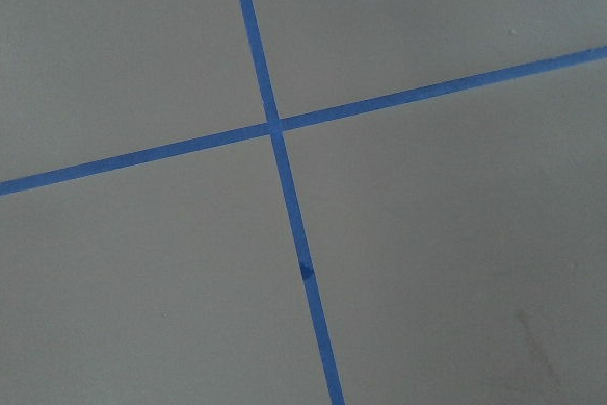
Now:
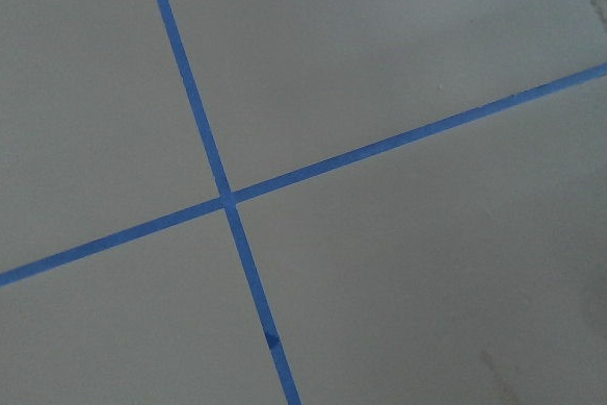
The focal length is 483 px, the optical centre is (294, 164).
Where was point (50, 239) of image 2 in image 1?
[92, 146]
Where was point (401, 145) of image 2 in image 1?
[463, 89]
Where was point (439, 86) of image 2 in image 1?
[511, 31]
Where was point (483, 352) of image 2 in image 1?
[519, 310]
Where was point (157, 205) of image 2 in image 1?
[202, 124]
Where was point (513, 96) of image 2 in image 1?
[591, 50]
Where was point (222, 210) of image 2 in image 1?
[268, 136]
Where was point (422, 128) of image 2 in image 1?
[487, 74]
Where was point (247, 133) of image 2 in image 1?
[302, 59]
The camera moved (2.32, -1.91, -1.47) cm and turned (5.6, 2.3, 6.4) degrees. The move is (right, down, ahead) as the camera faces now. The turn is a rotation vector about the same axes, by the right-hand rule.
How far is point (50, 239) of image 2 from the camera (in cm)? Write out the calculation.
Match in image 1: (92, 146)
Lens distortion: small
With the camera's turn undone = (92, 146) rotated by (-5.6, -2.3, -6.4) degrees = (70, 218)
Shift in y = 218 - 239 = -21 px
Pixels from centre = 218 - 164 = 54 px
Depth = (focal length * move down - pixels from centre * move ahead) / shift = (483 * (-1.91) - 54 * (-1.47)) / (-21) = (-922.53 - (-79.38)) / (-21) = -843.15 / (-21) = 40.1 cm
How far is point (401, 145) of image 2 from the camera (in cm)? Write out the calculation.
Match in image 1: (463, 89)
Lens distortion: small
With the camera's turn undone = (463, 89) rotated by (-5.6, -2.3, -6.4) degrees = (433, 121)
Shift in x = 433 - 401 = 32 px
Pixels from centre = 433 - 294 = 139 px
Depth = (focal length * move right - pixels from centre * move ahead) / shift = (483 * 2.32 - 139 * (-1.47)) / 32 = (1120.56 - (-204.33)) / 32 = 1324.89 / 32 = 41.4 cm
